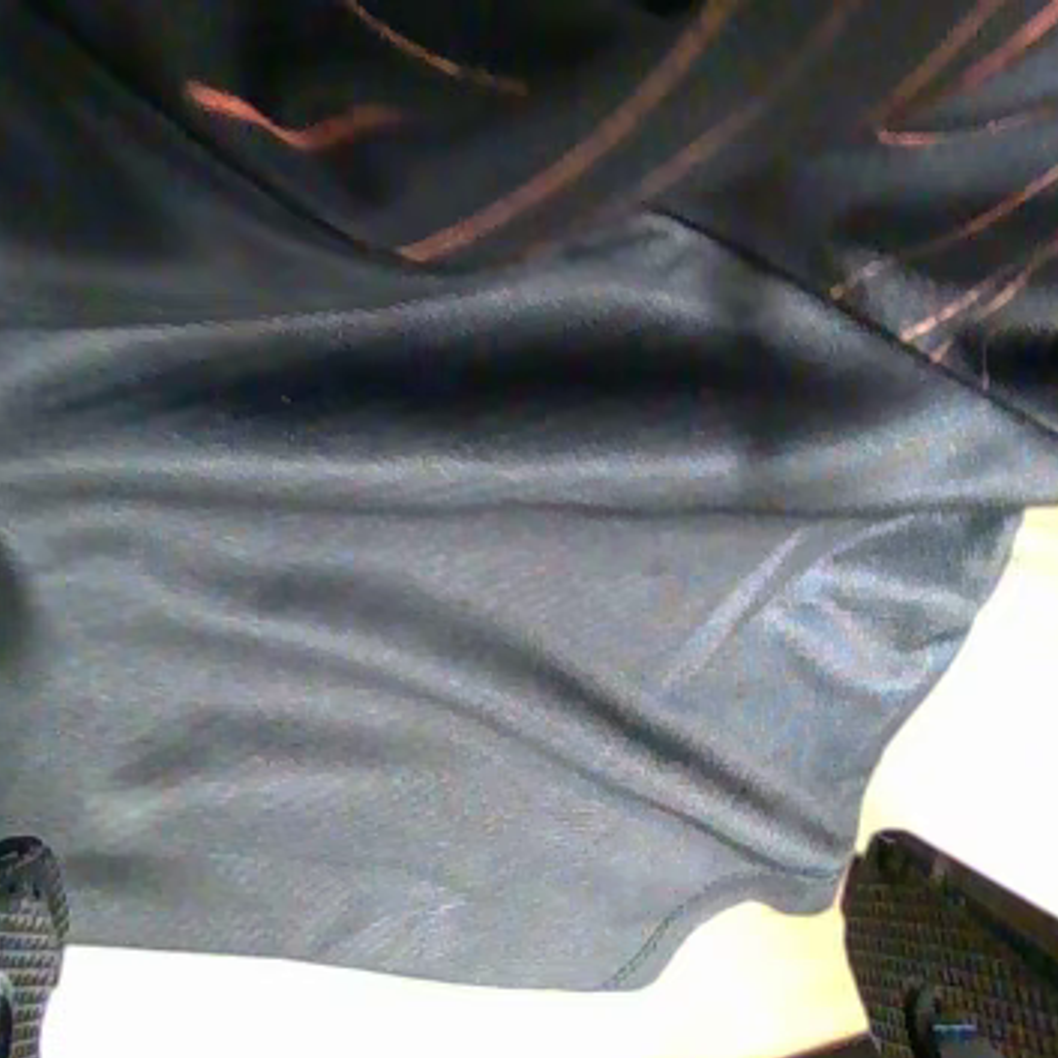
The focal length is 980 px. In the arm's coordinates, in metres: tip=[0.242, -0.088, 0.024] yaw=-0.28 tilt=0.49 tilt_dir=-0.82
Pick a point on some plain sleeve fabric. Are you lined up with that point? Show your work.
Plain sleeve fabric: at (388, 627)
Spot straight below the gripper: (325, 628)
Offset right in the image ≈ 0.008 m
Offset up in the image ≈ -0.004 m
Image right, in the arm's axes = (cos(yaw), sin(yaw)) = (cos(-0.28), sin(-0.28)) = (0.961, -0.276)
Image up, in the arm's axes = (-sin(yaw), cos(yaw)) = (0.276, 0.961)
Move = offset right · image right + offset up · image up = 0.008 · (0.961, -0.276) + (-0.004) · (0.276, 0.961) = (0.007, -0.006) m
New position = tip + move = (0.242, -0.088) + (0.007, -0.006) = (0.249, -0.094) m
Distance to move = √(0.007² + (-0.006)²) = 0.009 m
Lined up (within 0.02 m)? 0.009 < 0.02, so yes
